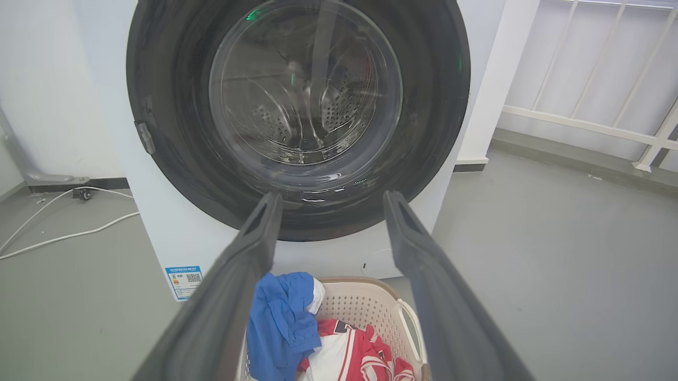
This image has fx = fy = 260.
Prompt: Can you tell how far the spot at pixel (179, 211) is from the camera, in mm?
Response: That's 476 mm.

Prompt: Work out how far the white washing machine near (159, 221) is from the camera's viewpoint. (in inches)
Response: Around 18.9 in.

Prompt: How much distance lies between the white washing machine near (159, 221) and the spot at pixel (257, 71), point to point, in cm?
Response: About 33.1 cm apart.

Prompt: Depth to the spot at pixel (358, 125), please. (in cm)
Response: Maybe 49.1 cm.

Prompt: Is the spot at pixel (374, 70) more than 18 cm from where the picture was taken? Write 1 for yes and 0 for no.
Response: 1

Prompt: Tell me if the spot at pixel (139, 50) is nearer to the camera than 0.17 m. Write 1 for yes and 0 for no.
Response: 0

